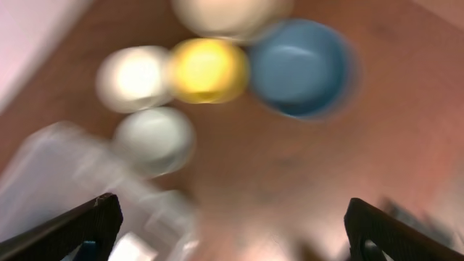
remaining stroke from the gripper tips to the yellow cup: 15 inches
left or right from the fingertips to the yellow cup: Left
